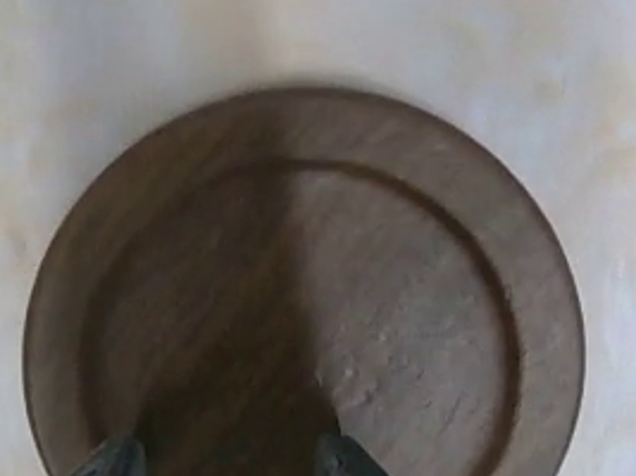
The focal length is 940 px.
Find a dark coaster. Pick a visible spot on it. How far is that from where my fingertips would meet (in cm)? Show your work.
Where the fingertips would meet: pixel (231, 446), depth: about 14.9 cm
Dark coaster: pixel (306, 262), depth: about 14.4 cm
Forward = object depth - fingertip depth = 14.4 - 14.9 = -0.5 cm
Right of the fingertips: about 1.2 cm
Down from the fingertips: about -2.9 cm
Total distance = sqrt(forward^2 + right^2 + down^2) = sqrt((-0.5)^2 + 1.2^2 + (-2.9)^2) = 3.2 cm
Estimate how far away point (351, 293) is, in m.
0.146
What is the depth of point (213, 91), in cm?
14.6
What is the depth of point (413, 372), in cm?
14.9
